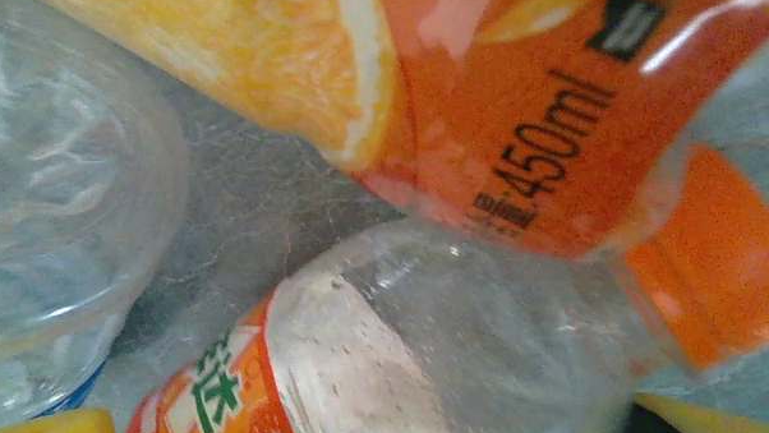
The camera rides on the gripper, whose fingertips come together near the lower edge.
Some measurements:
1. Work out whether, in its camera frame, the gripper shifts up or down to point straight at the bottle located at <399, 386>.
Up.
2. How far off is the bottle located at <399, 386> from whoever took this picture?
3 inches.
